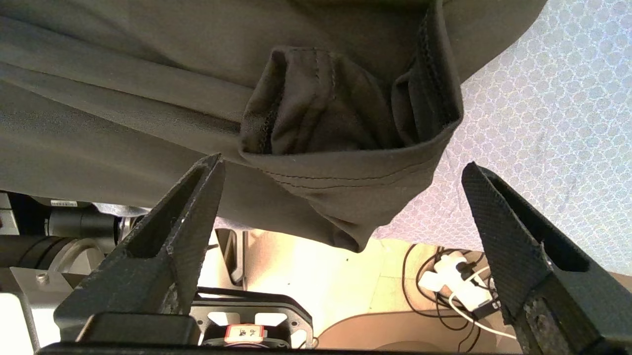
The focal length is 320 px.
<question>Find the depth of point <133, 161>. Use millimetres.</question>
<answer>Close to 169 millimetres.</answer>
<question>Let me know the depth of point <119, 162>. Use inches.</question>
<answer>The depth is 6.7 inches.</answer>
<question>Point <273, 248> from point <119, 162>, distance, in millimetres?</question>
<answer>Straight line: 740 millimetres.</answer>
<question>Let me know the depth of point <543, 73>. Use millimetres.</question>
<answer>It's 169 millimetres away.</answer>
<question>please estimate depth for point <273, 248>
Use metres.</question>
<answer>0.882 metres, roughly.</answer>
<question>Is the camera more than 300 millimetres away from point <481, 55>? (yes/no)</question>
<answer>no</answer>
